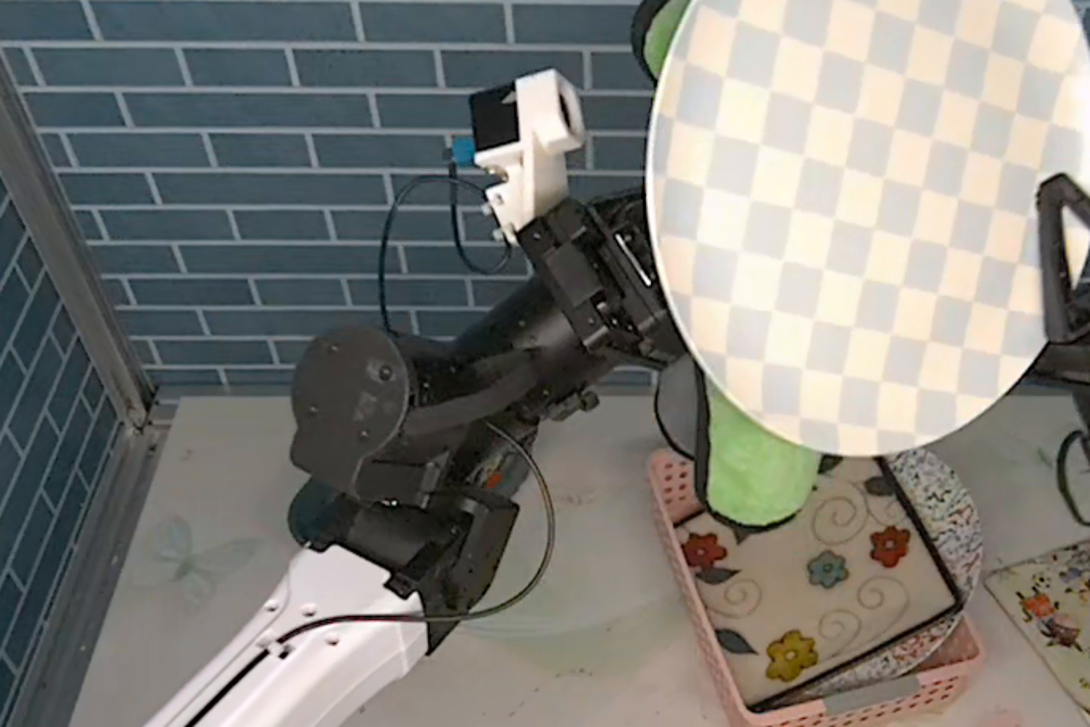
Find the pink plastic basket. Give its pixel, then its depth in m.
(914, 673), 0.941 m
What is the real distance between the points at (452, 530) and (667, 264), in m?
0.164
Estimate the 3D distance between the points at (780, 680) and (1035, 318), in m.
0.471
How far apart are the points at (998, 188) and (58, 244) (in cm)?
89.1
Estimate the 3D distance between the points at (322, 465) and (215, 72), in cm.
65.4
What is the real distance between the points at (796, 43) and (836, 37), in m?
0.022
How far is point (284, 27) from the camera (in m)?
0.961
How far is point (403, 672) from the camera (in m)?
0.552
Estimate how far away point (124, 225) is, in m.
1.111
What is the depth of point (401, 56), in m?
0.977
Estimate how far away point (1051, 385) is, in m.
0.609
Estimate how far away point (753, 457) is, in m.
0.576
